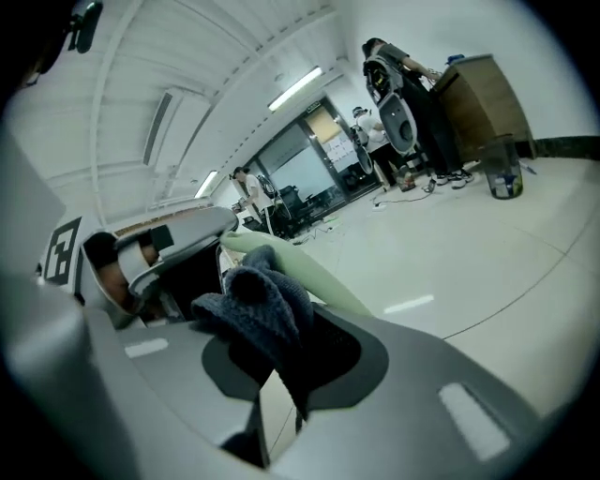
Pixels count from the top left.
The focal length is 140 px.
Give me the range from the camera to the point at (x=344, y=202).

3.29 m

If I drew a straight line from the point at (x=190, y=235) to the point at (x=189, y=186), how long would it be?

4.74 m

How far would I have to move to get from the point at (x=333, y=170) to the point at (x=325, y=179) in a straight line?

0.29 m

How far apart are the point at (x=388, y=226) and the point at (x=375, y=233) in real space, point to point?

0.11 m

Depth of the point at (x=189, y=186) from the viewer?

3.37 m

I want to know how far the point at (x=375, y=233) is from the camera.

0.89 m

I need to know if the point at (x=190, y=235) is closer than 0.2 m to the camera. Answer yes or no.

yes

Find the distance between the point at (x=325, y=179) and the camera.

3.30 m

